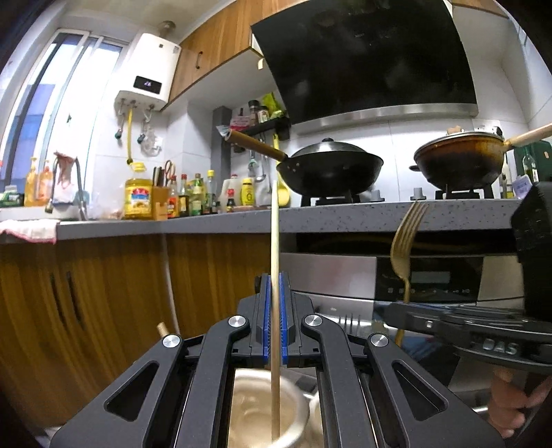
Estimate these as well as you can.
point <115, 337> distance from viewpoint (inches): 19.0
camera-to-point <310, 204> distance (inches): 25.8
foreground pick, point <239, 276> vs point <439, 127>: point <239, 276>
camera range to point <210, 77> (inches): 33.8
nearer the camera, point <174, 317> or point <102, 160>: point <174, 317>
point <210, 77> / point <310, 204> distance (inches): 33.9
